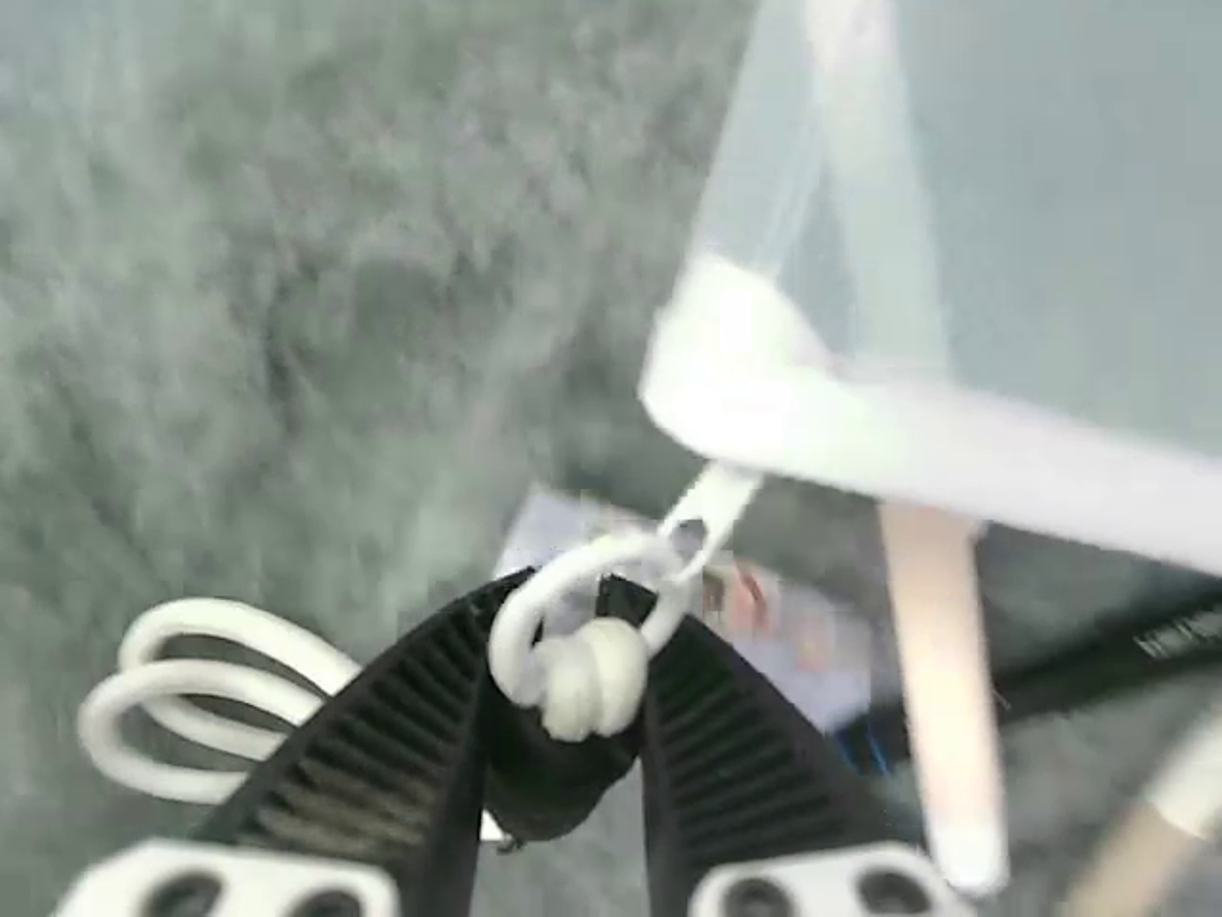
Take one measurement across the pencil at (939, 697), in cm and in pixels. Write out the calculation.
Real size: about 1.3 cm
Opposite edges: (906, 701), (991, 691)
Size in the image = sqrt((991 - 906)^2 + (701 - 691)^2) = 86 px
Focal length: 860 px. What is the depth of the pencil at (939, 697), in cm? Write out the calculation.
Distance = focal length * real size / size in the image = 860 * 1.3 / 86 = 13.0 cm
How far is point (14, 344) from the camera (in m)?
0.15
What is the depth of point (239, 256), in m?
0.14
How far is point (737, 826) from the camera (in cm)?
8.5
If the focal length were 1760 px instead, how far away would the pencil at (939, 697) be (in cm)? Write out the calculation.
Distance = focal length * real size / size in the image = 1760 * 1.3 / 86 = 26.6 cm
